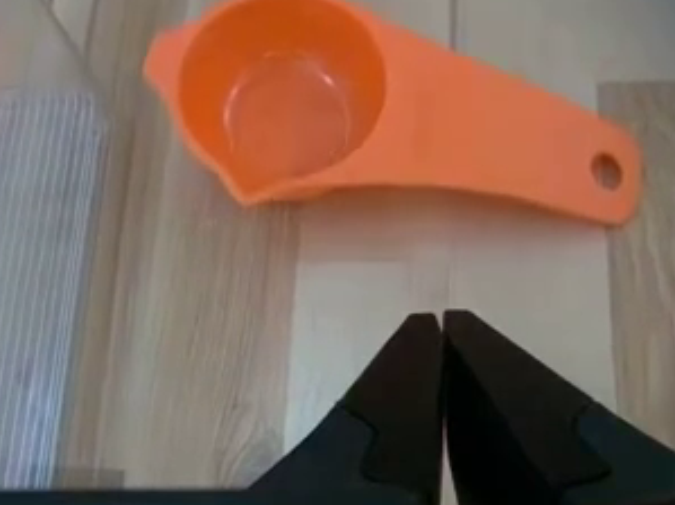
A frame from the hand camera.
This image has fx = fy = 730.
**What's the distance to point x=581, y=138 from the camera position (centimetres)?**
Approximately 19.3 cm.

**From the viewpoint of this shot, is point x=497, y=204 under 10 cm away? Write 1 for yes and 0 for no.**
0

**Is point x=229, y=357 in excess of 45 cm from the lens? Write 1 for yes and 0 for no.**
0

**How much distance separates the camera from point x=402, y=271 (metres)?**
Approximately 0.204 m.

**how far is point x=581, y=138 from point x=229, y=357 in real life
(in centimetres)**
Approximately 11.3 cm.

